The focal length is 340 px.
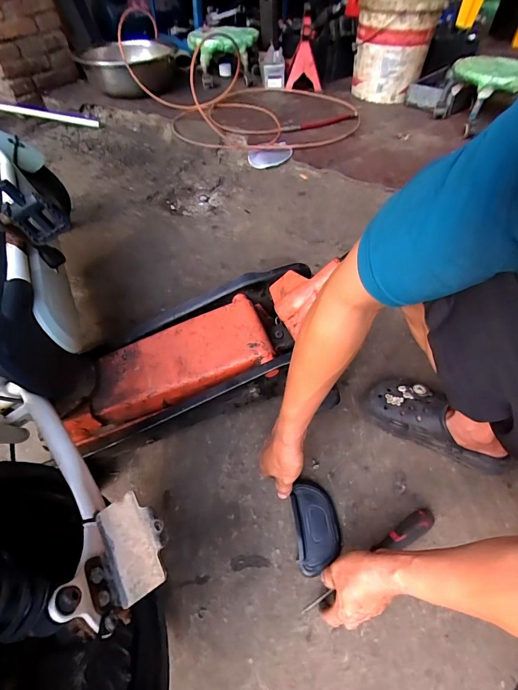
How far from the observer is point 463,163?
221mm

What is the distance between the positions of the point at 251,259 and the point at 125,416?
0.549 meters

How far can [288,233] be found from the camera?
99.3 centimetres

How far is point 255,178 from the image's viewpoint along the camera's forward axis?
113.5 centimetres

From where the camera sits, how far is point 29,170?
826 millimetres

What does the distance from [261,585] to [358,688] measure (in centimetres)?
16.7

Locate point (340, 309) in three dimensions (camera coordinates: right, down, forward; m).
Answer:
(0.077, -0.033, 0.318)

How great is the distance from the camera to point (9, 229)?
0.456 metres

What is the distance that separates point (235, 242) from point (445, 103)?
41.02 inches

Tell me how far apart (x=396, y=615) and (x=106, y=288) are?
0.922 m

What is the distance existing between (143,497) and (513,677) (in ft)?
1.893

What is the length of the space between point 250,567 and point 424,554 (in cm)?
27.5

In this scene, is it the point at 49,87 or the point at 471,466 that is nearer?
the point at 471,466

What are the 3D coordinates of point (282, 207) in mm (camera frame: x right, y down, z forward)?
(73, -421, 1046)

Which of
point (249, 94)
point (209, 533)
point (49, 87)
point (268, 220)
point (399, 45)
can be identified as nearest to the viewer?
point (209, 533)

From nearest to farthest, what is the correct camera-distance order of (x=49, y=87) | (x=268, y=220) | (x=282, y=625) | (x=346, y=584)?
(x=346, y=584), (x=282, y=625), (x=268, y=220), (x=49, y=87)

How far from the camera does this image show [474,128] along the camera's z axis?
1138 millimetres

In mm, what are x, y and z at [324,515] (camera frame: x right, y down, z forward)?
(105, 272, 543)

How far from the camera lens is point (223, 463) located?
24.78 inches

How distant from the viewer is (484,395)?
341 millimetres

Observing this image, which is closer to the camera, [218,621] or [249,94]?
[218,621]

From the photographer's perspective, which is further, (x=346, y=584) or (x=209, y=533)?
(x=209, y=533)

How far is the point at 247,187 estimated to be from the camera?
1.147 metres
